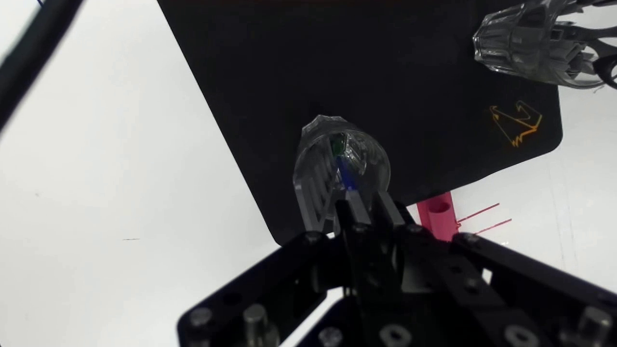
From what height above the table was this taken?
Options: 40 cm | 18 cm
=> 40 cm
